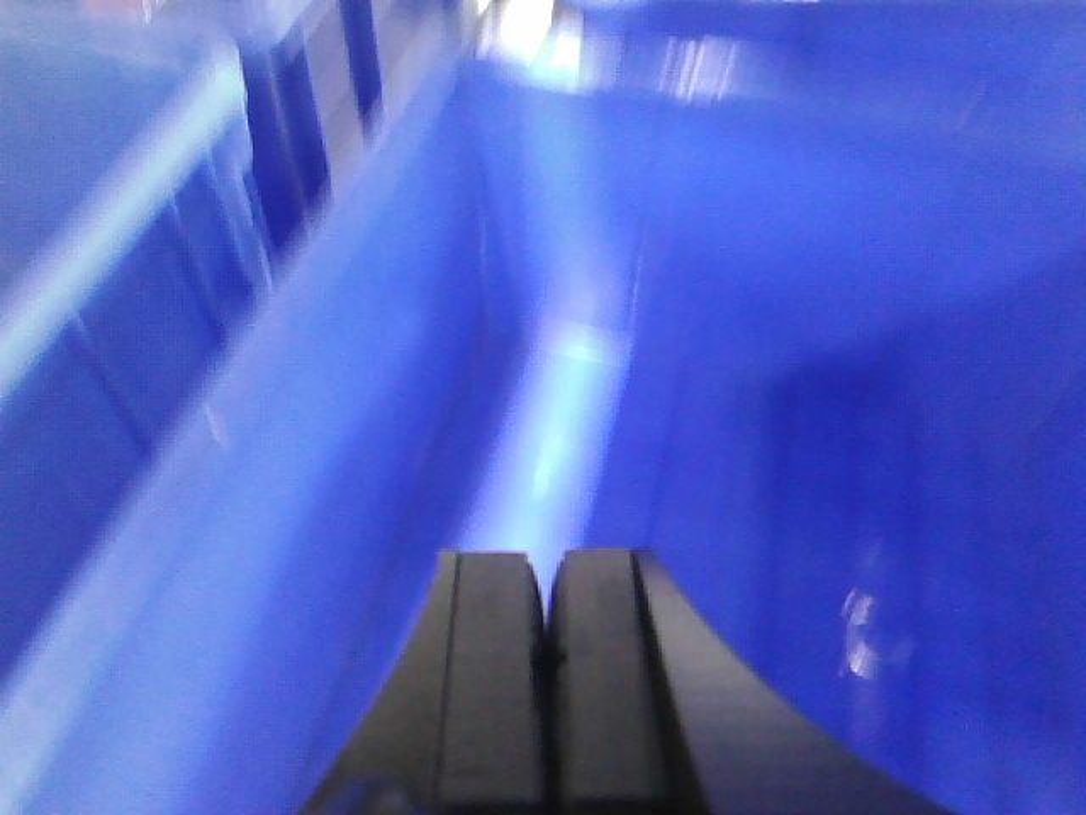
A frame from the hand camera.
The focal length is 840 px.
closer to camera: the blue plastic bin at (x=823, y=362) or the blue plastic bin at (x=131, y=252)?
the blue plastic bin at (x=131, y=252)
